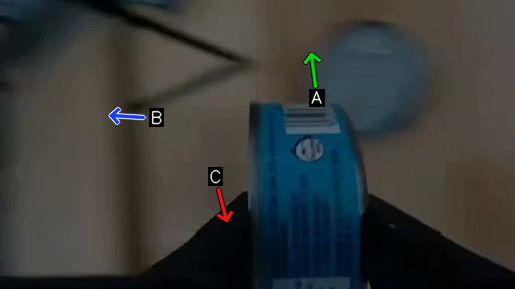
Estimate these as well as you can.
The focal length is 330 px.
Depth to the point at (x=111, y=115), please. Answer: about 0.523 m
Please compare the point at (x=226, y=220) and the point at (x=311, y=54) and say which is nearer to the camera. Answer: the point at (x=226, y=220)
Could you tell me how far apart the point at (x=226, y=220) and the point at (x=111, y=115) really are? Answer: about 0.493 m
